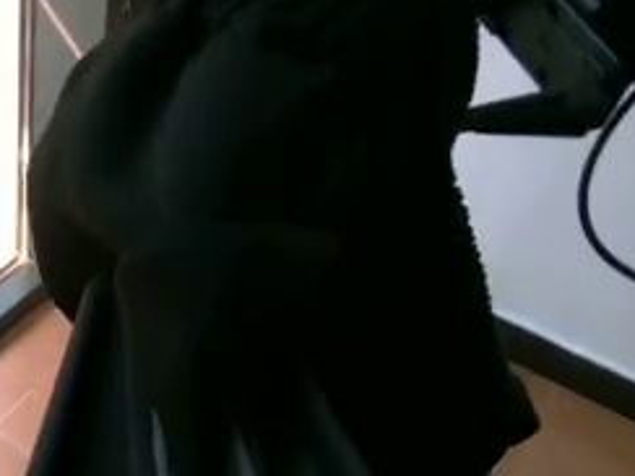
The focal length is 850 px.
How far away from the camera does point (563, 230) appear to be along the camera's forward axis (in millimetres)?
1730

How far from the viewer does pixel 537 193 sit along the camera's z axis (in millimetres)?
1720

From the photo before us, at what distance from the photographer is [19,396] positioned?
4.961 ft

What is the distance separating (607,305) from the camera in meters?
1.782

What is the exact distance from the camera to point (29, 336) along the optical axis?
1.639 metres

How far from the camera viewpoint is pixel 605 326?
71.21 inches

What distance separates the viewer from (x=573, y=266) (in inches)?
69.63
